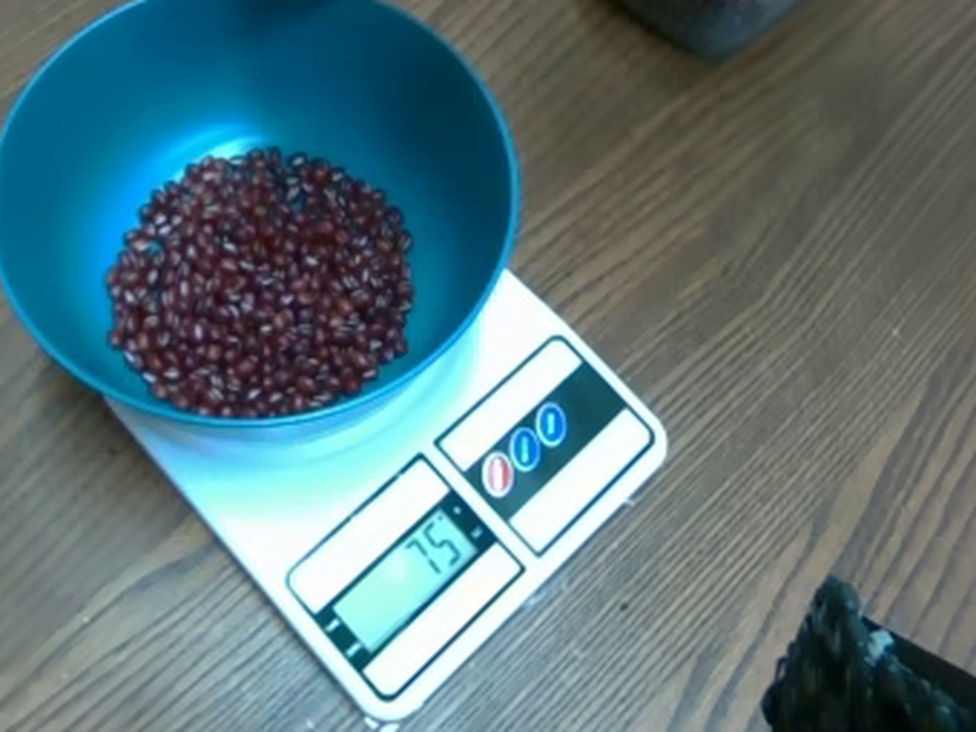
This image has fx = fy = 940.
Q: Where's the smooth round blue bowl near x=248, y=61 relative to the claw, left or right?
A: Left
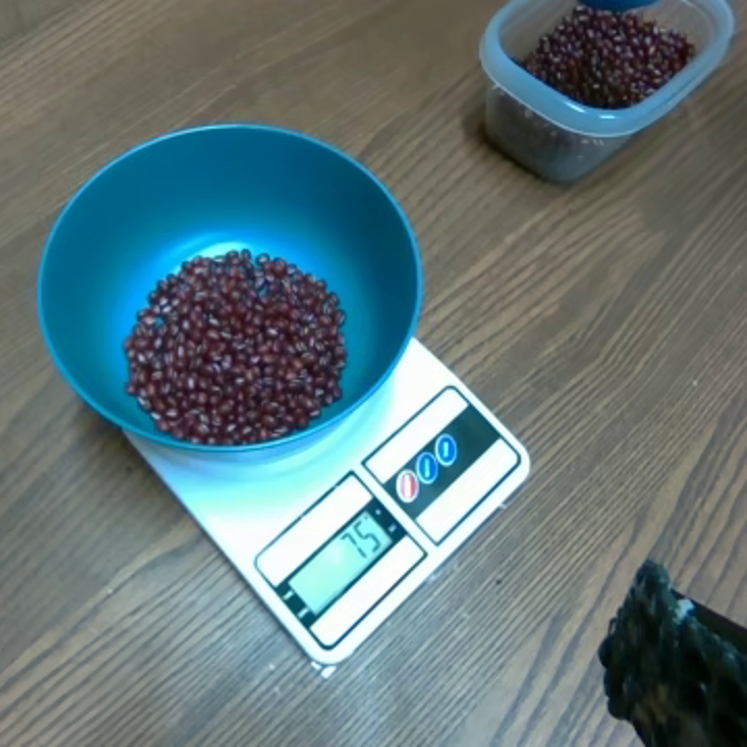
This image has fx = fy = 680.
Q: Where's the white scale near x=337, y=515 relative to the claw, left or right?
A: Right
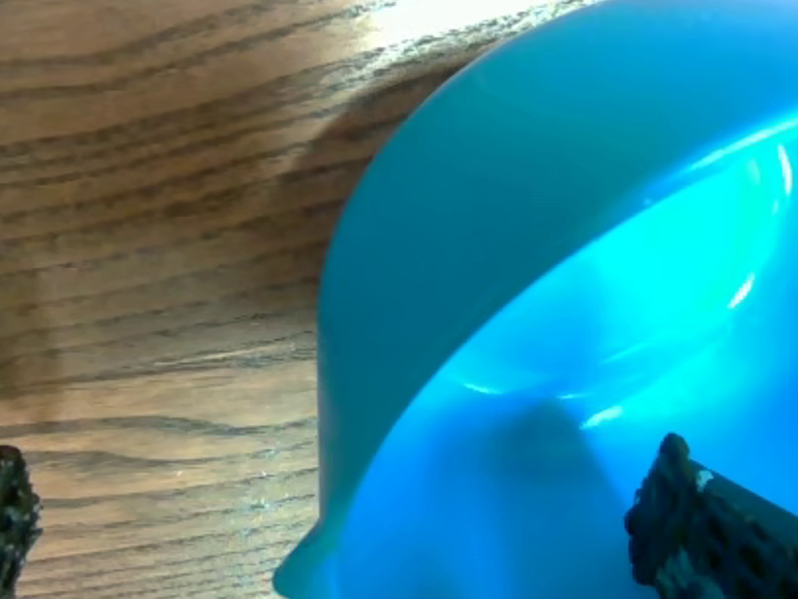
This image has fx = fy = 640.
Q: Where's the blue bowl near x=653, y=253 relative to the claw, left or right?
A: Right
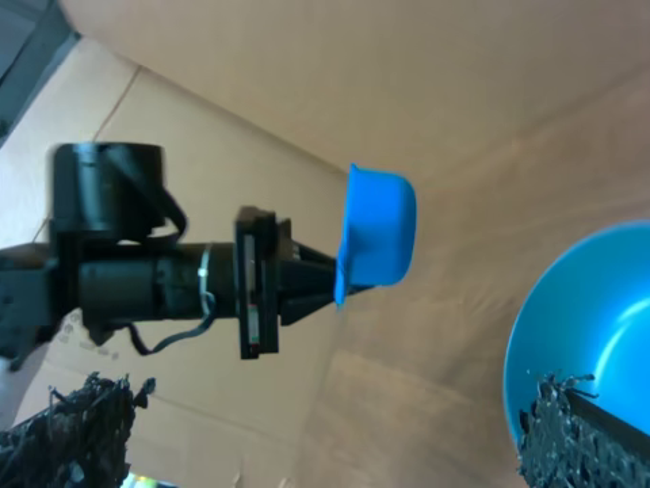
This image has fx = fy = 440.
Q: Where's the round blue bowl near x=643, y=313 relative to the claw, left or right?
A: Right
